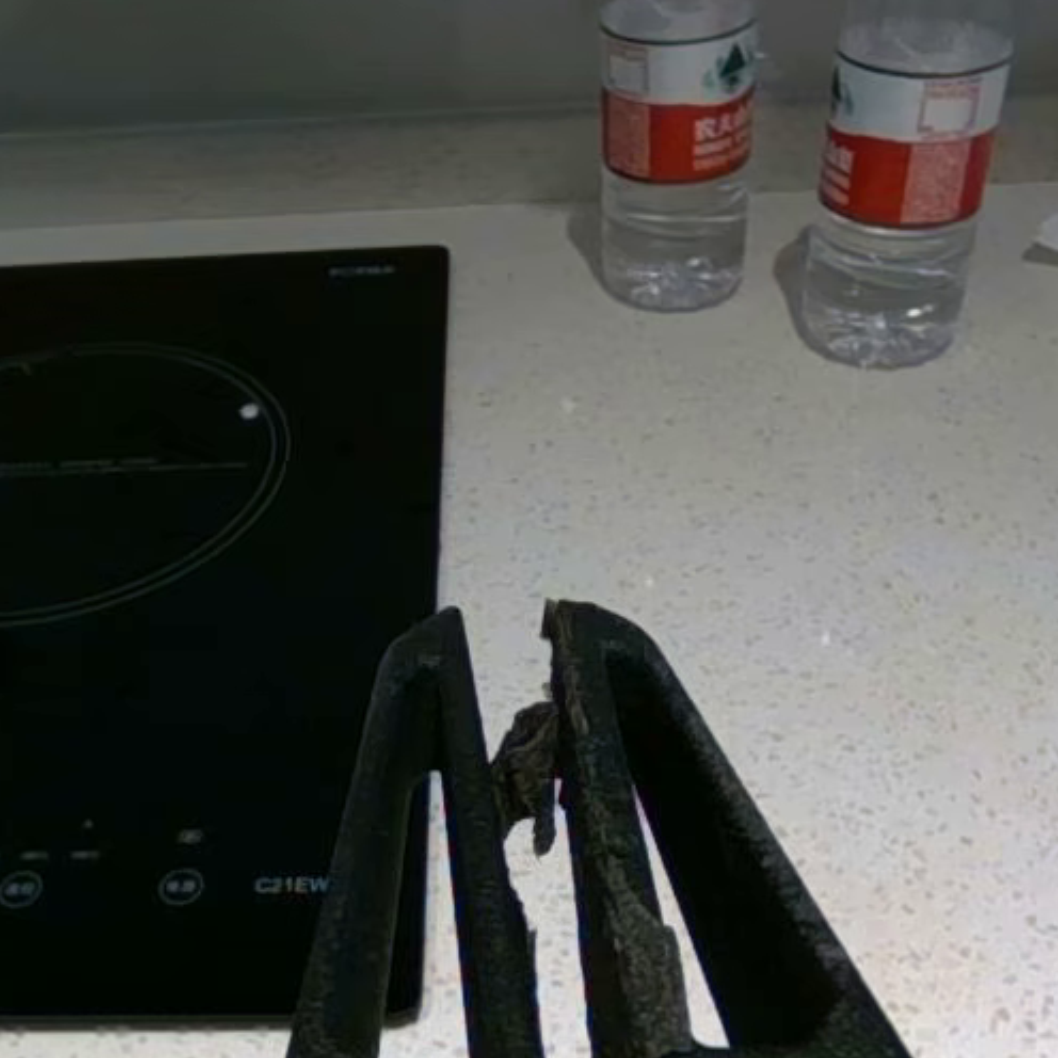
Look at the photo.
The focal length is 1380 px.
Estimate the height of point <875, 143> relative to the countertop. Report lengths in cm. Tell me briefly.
Measured up from the countertop, point <875, 143> is at 8.9 centimeters.
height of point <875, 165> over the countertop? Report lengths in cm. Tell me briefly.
Measured up from the countertop, point <875, 165> is at 8.1 centimeters.
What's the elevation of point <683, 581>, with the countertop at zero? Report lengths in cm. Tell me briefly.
Measured up from the countertop, point <683, 581> is at 0.0 centimeters.
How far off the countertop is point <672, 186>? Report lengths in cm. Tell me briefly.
Point <672, 186> is 5.5 centimeters above the countertop.
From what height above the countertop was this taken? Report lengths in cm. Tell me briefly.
The camera is 31.1 centimeters above the countertop.
